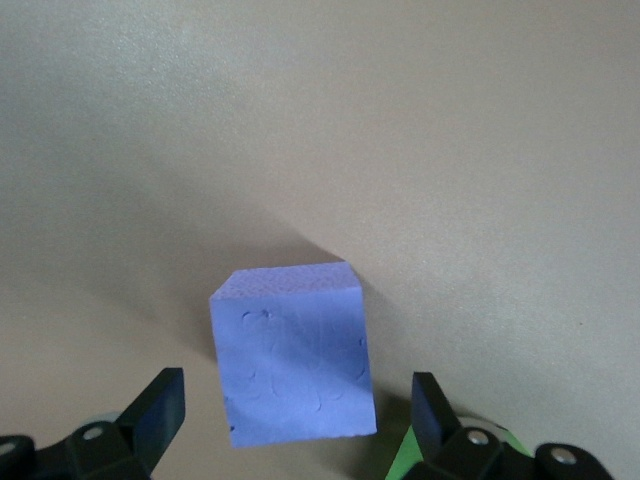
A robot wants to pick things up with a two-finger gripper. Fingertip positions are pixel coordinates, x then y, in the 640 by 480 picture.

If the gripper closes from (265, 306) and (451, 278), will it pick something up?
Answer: No

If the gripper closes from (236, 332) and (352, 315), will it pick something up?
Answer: No

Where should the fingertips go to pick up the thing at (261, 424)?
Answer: [[208, 347], [383, 330]]

